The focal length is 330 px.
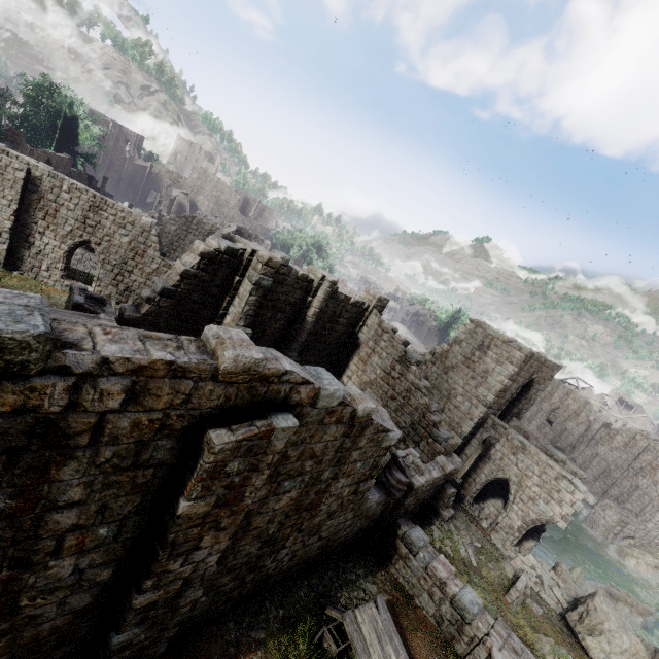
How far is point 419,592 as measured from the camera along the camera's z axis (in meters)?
11.5

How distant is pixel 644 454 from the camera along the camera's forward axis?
34719 millimetres

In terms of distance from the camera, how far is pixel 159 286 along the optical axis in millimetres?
12625

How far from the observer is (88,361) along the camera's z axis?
3.12 metres

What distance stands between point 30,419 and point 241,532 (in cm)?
500

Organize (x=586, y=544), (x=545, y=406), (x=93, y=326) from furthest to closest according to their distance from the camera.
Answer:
1. (x=545, y=406)
2. (x=586, y=544)
3. (x=93, y=326)

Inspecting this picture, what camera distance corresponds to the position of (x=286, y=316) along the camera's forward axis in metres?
17.3

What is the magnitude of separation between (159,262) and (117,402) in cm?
1996

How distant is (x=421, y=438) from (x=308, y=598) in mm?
9559

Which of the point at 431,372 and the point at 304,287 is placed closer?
the point at 304,287

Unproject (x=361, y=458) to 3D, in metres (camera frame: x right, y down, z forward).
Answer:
(0.84, 3.33, 8.50)

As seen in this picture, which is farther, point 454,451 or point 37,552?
point 454,451

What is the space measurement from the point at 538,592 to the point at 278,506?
16.4 metres

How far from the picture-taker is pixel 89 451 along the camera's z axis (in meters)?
3.64

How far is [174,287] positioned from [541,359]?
20.6 m

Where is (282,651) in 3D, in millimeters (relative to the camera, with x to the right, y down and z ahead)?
(-1162, 7980, 8172)

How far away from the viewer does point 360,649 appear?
865cm

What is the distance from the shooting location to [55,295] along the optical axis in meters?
19.7

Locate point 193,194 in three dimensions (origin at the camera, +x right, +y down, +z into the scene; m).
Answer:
(-30.61, -30.38, 73.94)

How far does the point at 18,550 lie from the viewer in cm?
376

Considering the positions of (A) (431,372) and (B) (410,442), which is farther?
(A) (431,372)

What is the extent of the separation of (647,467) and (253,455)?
152 feet

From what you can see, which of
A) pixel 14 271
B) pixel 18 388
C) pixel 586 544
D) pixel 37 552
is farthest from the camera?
pixel 586 544
